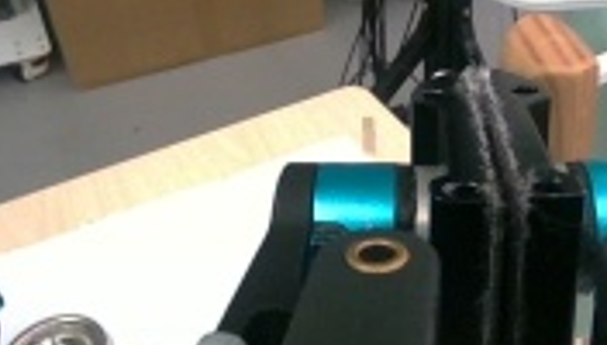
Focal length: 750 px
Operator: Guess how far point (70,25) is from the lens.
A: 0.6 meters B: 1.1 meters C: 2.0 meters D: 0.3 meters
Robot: C
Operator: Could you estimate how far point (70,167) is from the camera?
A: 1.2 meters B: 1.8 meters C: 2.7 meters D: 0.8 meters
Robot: B
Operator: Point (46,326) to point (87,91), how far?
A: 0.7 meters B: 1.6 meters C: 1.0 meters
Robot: B
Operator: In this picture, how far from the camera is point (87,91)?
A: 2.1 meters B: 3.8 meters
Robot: A
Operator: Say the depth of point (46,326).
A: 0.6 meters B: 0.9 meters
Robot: A
